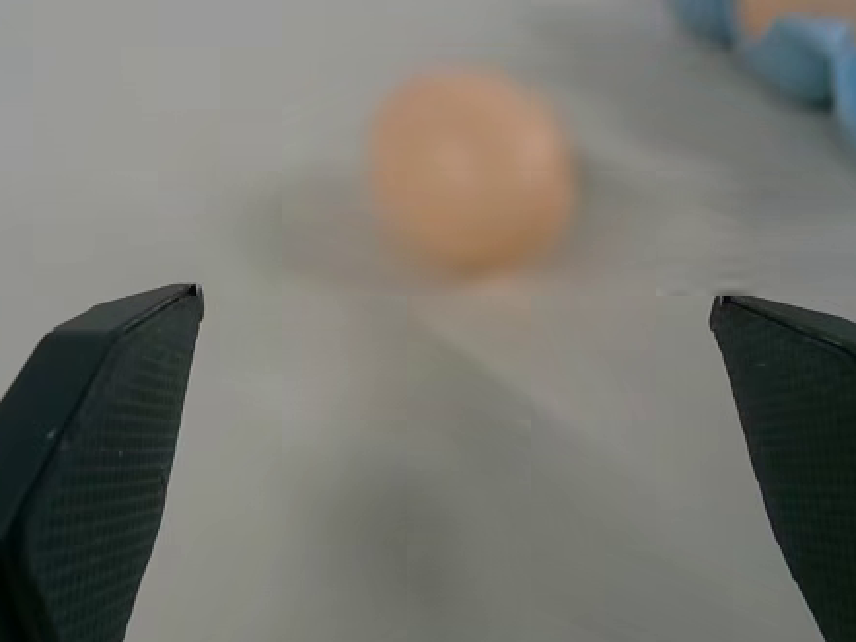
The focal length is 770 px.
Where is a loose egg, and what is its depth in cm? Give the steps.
Pixel: (469, 168)
Opposite edges: (368, 174), (574, 174)
Size in pixels = 574 - 368 = 206 px
True size ≈ 4.3 cm
Depth = focal length * true size / size in pixels = 770 * 4.3 / 206 = 16.1 cm
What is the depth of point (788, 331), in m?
0.086
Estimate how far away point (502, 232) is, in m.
0.156
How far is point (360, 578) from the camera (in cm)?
11.0
